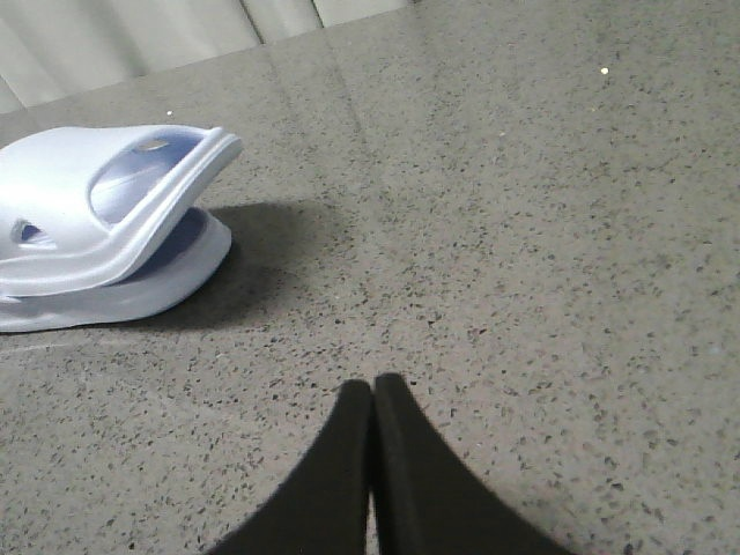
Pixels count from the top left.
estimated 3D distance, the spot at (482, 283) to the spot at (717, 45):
20.9 cm.
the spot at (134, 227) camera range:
23.8 cm.
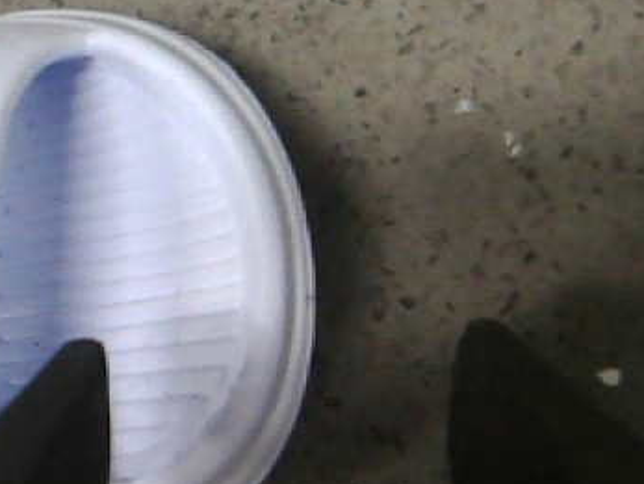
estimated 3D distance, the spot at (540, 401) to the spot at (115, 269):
9.1 cm.
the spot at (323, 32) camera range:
17.8 cm.
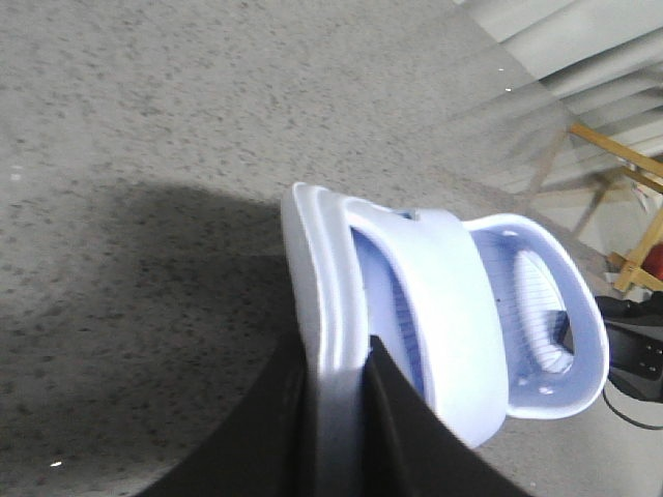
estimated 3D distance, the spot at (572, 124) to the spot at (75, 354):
96.4 cm.
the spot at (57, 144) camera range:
17.5 cm.
